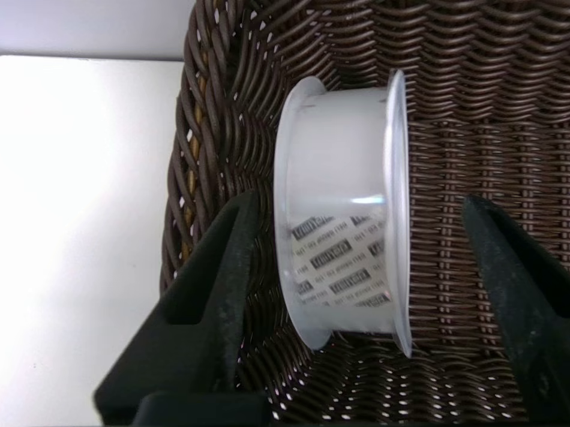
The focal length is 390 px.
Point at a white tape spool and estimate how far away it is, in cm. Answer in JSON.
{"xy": [341, 209], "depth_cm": 11.5}
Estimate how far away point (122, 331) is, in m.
0.244
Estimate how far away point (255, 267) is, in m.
0.157
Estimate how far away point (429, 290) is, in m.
0.209
